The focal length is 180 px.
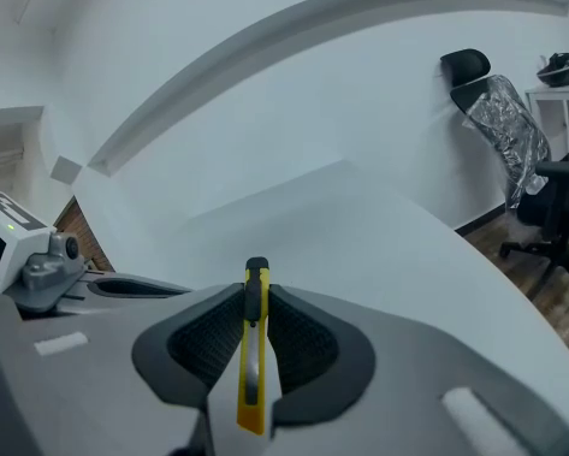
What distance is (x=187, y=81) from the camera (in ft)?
2.17

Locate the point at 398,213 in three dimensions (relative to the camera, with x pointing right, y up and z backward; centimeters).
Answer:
(20.6, 2.0, -30.5)

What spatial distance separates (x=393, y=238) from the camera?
0.857ft

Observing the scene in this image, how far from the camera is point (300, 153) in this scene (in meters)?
0.86

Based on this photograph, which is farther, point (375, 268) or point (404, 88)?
point (404, 88)

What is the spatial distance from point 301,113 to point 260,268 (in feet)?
2.82

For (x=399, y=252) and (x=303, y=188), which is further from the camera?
(x=303, y=188)

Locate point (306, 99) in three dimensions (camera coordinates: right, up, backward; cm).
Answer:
(11.8, 59.9, -72.6)

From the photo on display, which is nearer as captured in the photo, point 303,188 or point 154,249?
point 303,188

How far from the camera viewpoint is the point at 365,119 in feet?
2.45

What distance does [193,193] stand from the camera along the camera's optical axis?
3.357ft

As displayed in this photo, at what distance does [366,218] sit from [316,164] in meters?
0.61

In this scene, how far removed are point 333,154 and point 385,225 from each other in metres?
0.66

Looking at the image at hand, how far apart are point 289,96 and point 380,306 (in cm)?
88.8

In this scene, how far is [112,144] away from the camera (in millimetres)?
836

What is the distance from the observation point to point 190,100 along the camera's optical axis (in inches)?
29.40

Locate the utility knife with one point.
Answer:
(255, 347)

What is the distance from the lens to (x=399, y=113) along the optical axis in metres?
0.71
